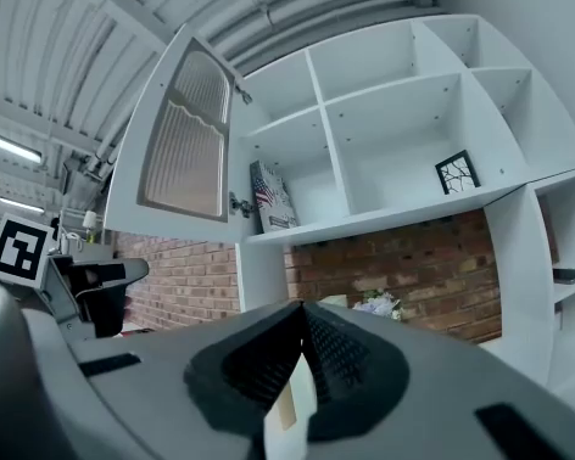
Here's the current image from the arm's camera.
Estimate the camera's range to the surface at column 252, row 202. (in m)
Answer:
approximately 0.546m
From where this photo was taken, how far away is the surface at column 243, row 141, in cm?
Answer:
approximately 53.1cm
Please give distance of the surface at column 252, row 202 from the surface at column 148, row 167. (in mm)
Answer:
approximately 304mm
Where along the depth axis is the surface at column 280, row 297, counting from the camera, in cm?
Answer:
approximately 60.0cm
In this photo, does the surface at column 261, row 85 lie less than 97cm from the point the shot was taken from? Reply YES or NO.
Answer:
YES
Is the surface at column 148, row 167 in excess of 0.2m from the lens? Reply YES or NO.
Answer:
YES
